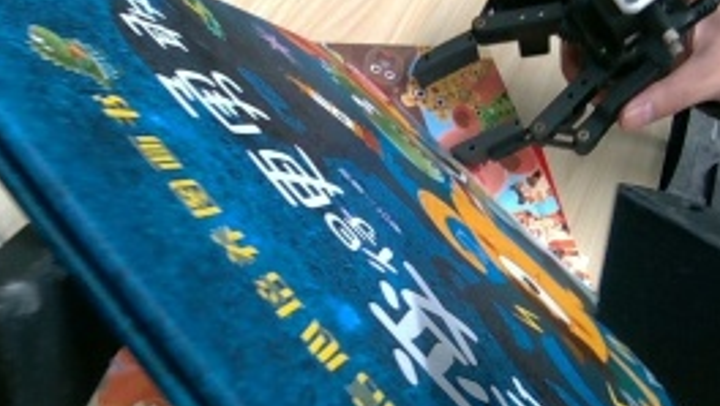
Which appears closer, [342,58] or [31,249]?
[31,249]

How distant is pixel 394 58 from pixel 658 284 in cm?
29.9

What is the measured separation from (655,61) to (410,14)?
197mm

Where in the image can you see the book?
[312, 227]

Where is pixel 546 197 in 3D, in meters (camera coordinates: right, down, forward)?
(0.109, -0.004, 0.359)

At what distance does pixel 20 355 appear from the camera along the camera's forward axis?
61 millimetres

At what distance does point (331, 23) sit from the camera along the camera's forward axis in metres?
0.417

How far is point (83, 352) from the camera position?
0.240ft

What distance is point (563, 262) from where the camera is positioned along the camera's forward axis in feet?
1.106

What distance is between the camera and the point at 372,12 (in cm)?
43.5

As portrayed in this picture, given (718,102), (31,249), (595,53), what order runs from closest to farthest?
(31,249) → (595,53) → (718,102)

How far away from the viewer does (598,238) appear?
404 mm

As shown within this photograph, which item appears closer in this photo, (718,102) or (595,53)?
(595,53)

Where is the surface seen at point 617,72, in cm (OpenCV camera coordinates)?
(13.3, -6.8, 31.4)

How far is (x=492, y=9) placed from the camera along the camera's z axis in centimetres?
34.4

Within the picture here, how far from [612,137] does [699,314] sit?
1.312 feet

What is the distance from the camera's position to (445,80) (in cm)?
37.9

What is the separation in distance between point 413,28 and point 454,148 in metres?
0.153
